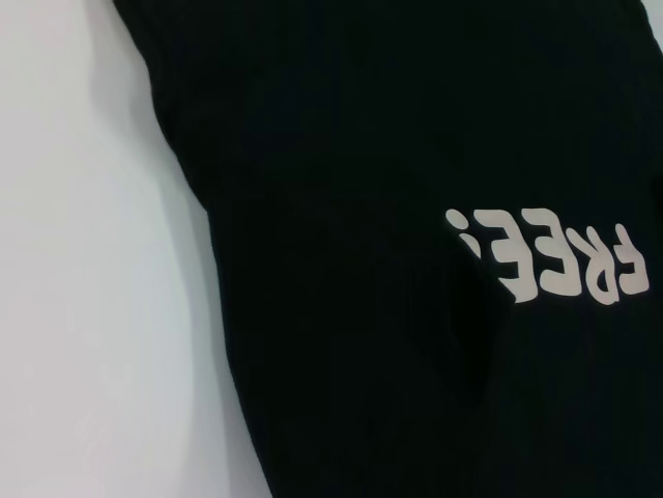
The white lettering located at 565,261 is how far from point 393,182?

Approximately 12.0 cm.

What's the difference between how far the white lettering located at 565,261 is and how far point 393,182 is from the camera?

It's 4.9 cm farther away.

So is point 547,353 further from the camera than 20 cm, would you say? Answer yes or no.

yes

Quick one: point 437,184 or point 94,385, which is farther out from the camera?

Point 437,184 sits farther back.

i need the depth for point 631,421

Its depth is about 34.0 cm.

